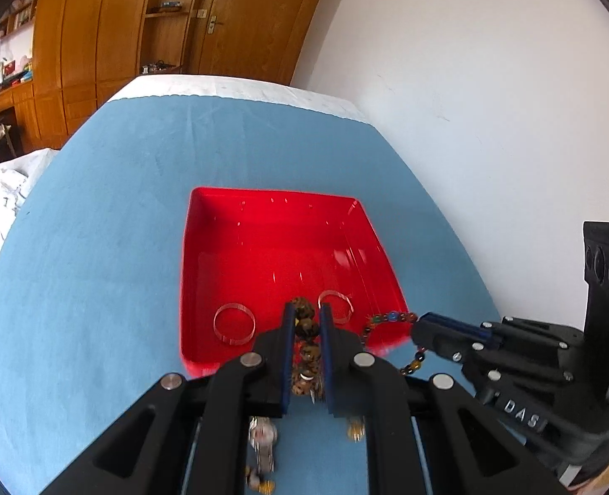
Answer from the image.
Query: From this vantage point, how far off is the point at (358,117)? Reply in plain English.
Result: Estimated at 91.2 centimeters.
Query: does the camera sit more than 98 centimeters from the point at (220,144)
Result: No
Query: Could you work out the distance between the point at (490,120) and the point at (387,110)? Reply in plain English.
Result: Just about 48.9 centimeters.
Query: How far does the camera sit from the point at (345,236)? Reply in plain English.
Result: I'd say 41.6 centimeters.
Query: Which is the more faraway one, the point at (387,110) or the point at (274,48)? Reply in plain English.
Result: It would be the point at (274,48).
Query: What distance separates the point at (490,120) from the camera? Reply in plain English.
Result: The point at (490,120) sits about 47.8 centimeters away.
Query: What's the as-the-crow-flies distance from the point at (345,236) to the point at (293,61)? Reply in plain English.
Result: I get 241.6 centimeters.
